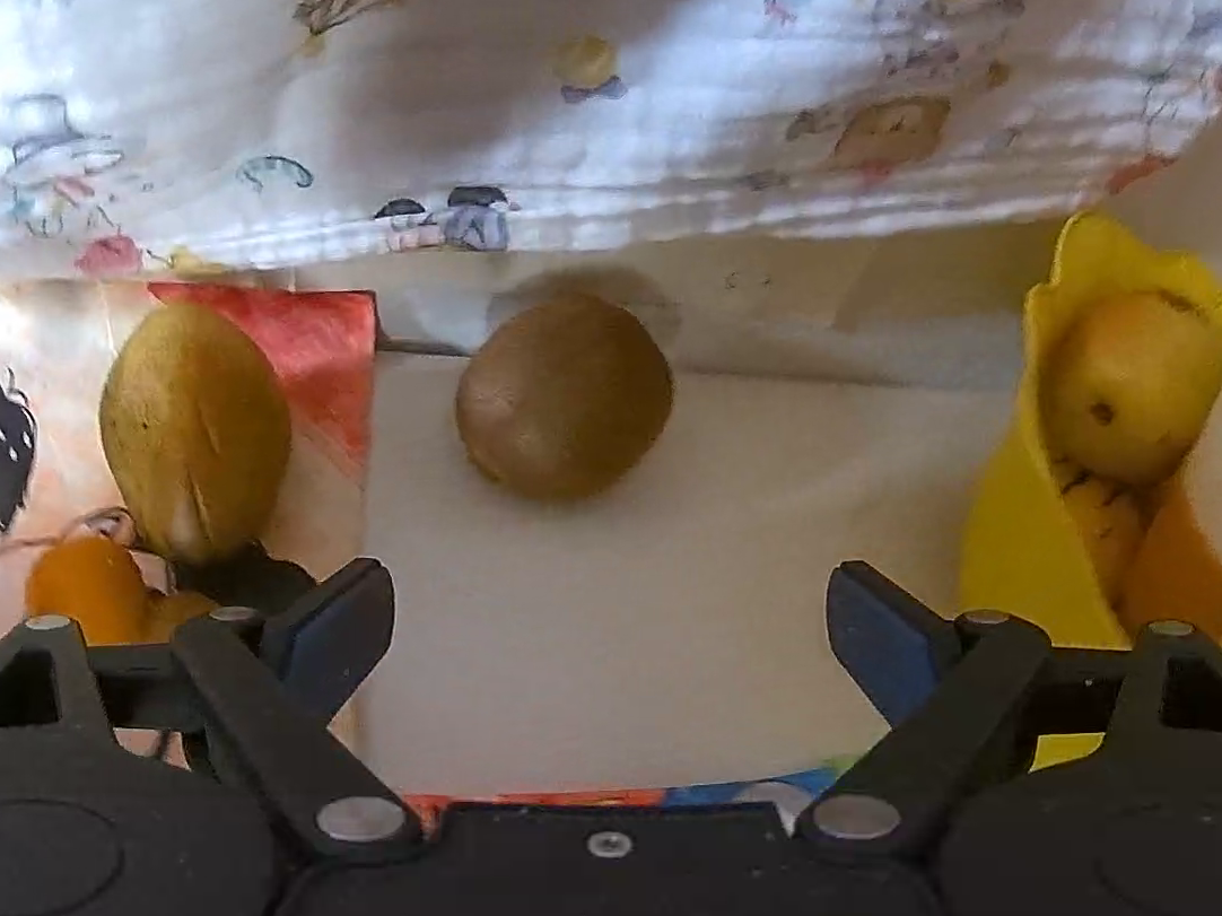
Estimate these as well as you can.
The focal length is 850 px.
[request] More than 3 centimetres wide: is that true of the kiwi near (566, 395)? (Y/N)
[reply] Y
[request] Which is closest to the camera between the kiwi near (566, 395) and the yellow bowl near (1024, 564)?
[reply] The yellow bowl
